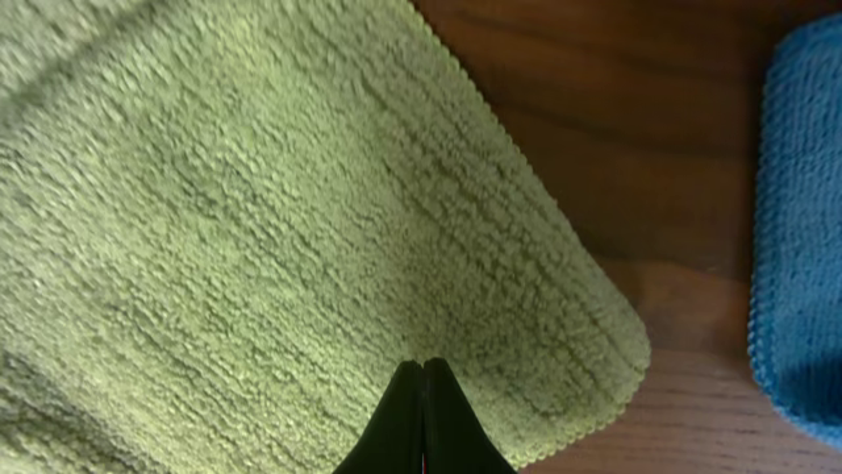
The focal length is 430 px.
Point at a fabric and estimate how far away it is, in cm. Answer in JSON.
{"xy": [796, 287], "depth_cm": 9.9}
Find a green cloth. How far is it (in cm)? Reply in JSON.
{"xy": [284, 225], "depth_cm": 9.8}
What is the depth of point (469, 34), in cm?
9.1
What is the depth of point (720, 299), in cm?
10.5
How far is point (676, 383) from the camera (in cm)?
11.0
